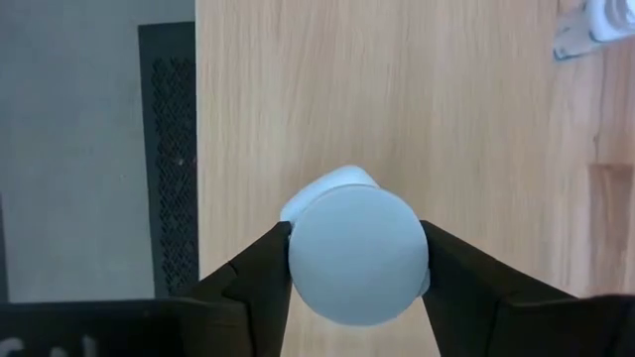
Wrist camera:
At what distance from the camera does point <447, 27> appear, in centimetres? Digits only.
17.1
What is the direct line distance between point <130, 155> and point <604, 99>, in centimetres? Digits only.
130.9
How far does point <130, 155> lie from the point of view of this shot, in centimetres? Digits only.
117.9
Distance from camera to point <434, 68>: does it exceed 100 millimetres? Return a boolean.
True
